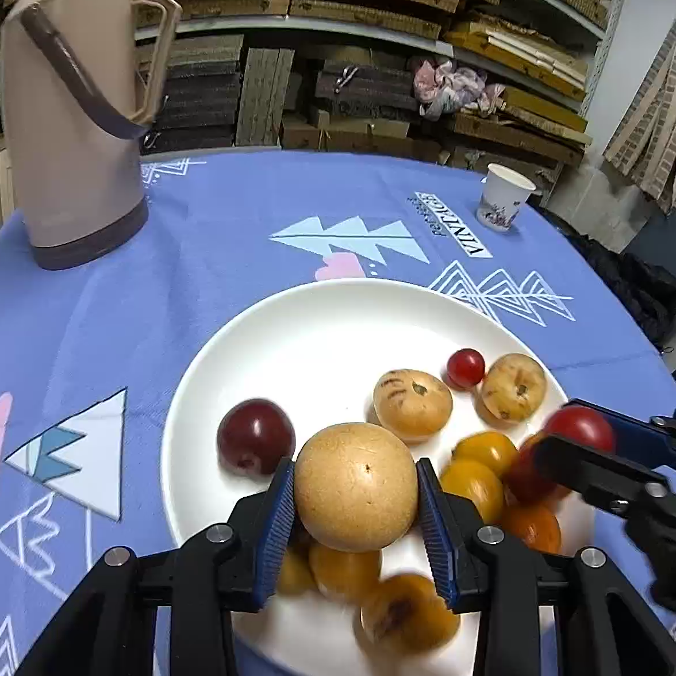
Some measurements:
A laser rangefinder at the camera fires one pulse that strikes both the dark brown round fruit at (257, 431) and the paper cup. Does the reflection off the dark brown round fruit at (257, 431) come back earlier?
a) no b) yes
b) yes
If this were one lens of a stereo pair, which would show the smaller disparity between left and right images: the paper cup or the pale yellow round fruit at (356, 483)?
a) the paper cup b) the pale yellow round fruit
a) the paper cup
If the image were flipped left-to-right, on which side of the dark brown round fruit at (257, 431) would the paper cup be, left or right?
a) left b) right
a) left
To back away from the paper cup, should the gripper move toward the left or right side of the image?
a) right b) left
b) left
